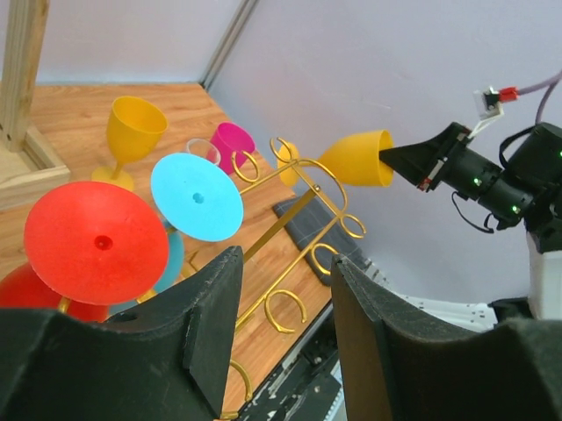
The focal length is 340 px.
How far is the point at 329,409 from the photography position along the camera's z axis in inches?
23.71

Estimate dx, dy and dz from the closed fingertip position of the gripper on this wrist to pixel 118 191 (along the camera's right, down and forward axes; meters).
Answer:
(-0.101, -0.032, 0.058)

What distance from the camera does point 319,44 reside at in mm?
859

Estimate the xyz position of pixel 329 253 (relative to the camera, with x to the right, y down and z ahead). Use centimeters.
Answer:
(10.7, 9.9, 84.7)

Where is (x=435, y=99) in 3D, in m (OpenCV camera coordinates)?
(0.333, -0.254, 0.757)

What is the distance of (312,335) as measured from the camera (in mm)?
683

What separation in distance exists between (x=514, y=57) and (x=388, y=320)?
0.794 metres

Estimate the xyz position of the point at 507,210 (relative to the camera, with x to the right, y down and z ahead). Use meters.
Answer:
(0.286, -0.005, 0.438)

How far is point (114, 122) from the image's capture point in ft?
1.682

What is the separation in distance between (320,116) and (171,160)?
0.723 m

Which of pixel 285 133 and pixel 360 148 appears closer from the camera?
pixel 360 148

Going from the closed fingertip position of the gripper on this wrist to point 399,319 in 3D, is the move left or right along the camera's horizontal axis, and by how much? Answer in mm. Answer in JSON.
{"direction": "right", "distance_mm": 26}

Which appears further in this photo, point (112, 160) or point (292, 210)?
point (112, 160)

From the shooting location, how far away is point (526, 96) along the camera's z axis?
670mm

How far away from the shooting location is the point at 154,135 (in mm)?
535

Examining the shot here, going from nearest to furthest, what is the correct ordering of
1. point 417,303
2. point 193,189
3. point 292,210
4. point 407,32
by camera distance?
point 193,189 → point 292,210 → point 417,303 → point 407,32

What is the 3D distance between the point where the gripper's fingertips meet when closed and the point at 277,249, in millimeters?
636

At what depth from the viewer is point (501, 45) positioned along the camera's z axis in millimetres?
666

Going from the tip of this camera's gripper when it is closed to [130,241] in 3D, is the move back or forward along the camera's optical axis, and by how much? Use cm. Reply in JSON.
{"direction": "forward", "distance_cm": 4.8}

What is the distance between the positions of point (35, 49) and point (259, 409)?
601 mm

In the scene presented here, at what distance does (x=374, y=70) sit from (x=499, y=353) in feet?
2.847

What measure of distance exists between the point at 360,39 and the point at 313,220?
45.0cm

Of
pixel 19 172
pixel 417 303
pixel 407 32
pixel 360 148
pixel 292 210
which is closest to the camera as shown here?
pixel 292 210

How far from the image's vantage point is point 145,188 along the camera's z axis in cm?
66.8

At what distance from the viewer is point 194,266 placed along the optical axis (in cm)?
62.4

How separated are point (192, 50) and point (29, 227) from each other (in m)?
0.893
